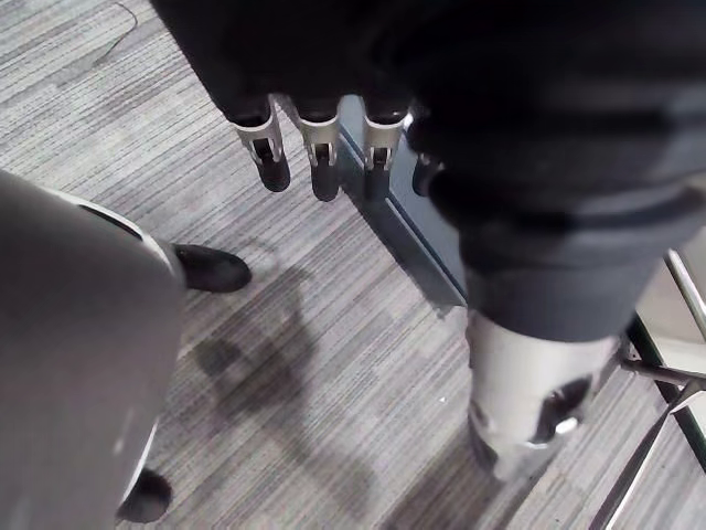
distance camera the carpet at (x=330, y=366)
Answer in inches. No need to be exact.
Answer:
23 in or so.
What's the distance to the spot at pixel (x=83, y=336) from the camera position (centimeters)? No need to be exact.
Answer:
Close to 17 cm.
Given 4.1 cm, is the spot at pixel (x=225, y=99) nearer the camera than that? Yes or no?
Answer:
No.
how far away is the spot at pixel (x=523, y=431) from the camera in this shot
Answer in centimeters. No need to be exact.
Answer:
It's roughly 11 cm from the lens.
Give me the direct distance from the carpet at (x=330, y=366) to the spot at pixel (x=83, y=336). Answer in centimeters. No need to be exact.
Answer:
About 43 cm, straight-line.
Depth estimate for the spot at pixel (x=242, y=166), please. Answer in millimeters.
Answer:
Maybe 535 mm.
